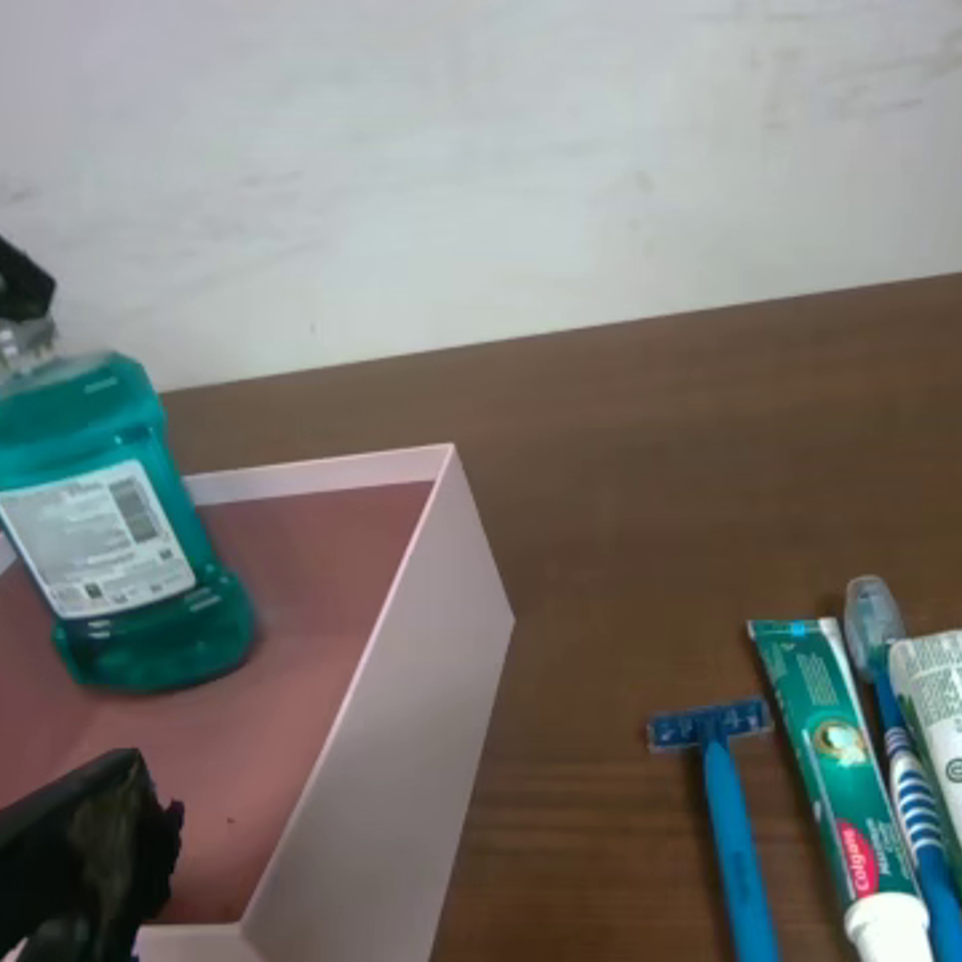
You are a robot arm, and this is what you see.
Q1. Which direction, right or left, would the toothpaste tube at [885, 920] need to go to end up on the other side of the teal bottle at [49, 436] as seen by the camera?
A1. Left.

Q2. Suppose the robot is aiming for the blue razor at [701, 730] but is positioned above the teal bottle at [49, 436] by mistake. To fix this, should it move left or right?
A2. Right.

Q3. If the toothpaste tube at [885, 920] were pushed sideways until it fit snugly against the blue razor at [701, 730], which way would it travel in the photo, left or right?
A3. Left.

